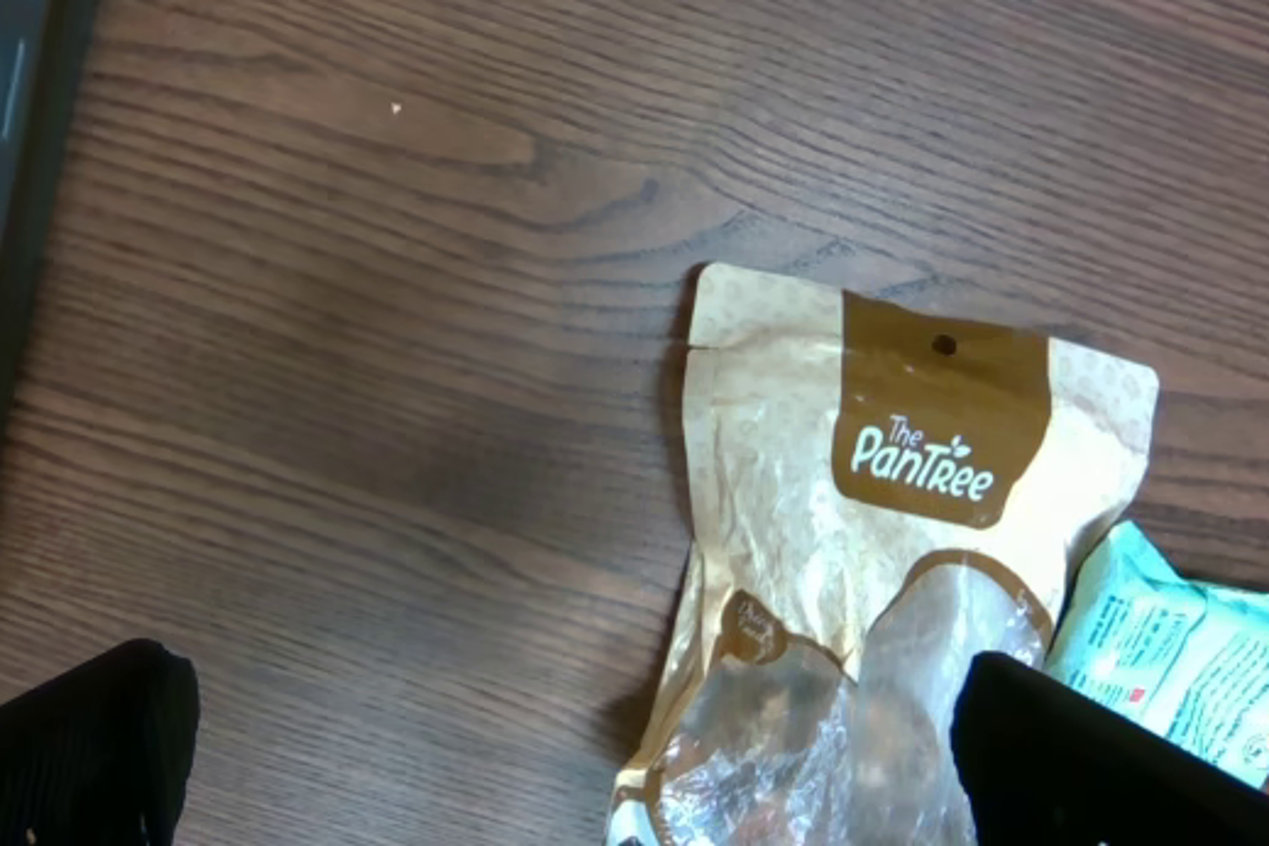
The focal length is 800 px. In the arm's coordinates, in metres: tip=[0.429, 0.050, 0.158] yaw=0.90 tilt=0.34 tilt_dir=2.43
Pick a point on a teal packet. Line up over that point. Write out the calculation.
Teal packet: at (1201, 658)
Where the gripper would land: (556, 454)
Gap right in the image ≈ 0.197 m
Gap up in the image ≈ -0.057 m
Image right, in the arm's axes = (cos(yaw), sin(yaw)) = (cos(0.90), sin(0.90)) = (0.622, 0.783)
Image up, in the arm's axes = (-sin(yaw), cos(yaw)) = (-0.783, 0.622)
Move = gap right × image right + gap up × image up = 0.197 × (0.622, 0.783) + (-0.057) × (-0.783, 0.622) = (0.167, 0.119) m
New position = tip + move = (0.429, 0.050) + (0.167, 0.119) = (0.596, 0.169) m
Distance to move = √(0.167² + 0.119²) = 0.205 m
Lined up to begin with (within 0.02 m)? 0.205 ≥ 0.02, so no
